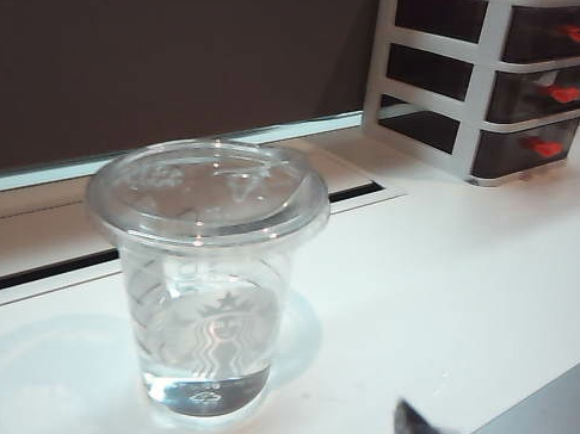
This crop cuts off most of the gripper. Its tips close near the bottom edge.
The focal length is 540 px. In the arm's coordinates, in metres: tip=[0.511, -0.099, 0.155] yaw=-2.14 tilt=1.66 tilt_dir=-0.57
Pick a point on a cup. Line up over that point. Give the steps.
Cup: at (205, 218)
Where the gripper would land: below the image
Gap right in the image ≈ -0.001 m
Gap up in the image ≈ 0.106 m
Image right, in the arm's axes = (cos(yaw), sin(yaw)) = (cos(-2.14), sin(-2.14)) = (-0.539, -0.842)
Image up, in the arm's axes = (-sin(yaw), cos(yaw)) = (0.842, -0.539)
Move = gap right × image right + gap up × image up = -0.001 × (-0.539, -0.842) + 0.106 × (0.842, -0.539) = (0.090, -0.056) m
Goal = tip + move = (0.511, -0.099) + (0.090, -0.056) = (0.601, -0.155) m
Distance to move = √(0.090² + (-0.056)²) = 0.106 m
Already lined up (within 0.02 m)? 0.106 ≥ 0.02, so no
